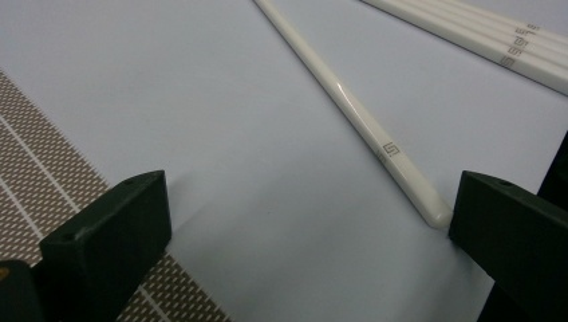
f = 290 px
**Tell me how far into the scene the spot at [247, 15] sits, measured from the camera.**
About 6.4 inches.

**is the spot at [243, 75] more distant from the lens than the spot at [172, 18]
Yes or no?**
No.

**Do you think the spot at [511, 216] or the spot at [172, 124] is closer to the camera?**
The spot at [511, 216].

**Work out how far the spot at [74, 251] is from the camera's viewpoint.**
About 2.1 inches.

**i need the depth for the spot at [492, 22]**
About 5.8 inches.

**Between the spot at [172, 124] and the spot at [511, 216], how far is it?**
About 4.7 inches.

